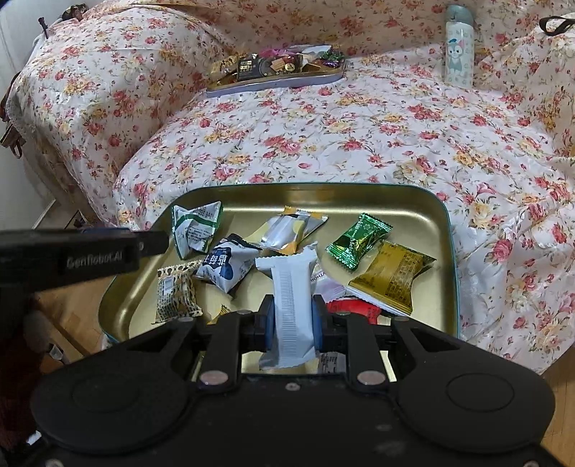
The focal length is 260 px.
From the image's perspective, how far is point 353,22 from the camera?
0.469 meters

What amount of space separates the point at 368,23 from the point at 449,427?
692 mm

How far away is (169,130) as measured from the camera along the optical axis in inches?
18.39

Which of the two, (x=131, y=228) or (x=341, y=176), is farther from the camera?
(x=131, y=228)

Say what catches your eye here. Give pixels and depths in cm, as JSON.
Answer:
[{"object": "gold tin", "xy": [445, 229], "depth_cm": 20.5}]

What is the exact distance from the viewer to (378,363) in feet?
0.200

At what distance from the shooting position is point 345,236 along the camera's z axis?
0.237m

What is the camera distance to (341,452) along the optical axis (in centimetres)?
3.5

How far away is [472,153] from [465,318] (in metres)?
0.215

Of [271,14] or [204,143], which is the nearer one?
[204,143]

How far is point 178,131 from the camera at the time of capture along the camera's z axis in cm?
43.9

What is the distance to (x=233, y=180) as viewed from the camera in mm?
319

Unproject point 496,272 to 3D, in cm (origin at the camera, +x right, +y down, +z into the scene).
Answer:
(18.2, 3.3, 19.1)

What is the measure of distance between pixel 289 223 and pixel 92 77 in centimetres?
51.1

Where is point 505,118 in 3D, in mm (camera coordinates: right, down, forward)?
(369, -206, 329)

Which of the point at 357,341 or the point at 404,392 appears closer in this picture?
the point at 404,392

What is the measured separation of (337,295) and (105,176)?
47.3 cm

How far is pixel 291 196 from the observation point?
0.288 meters
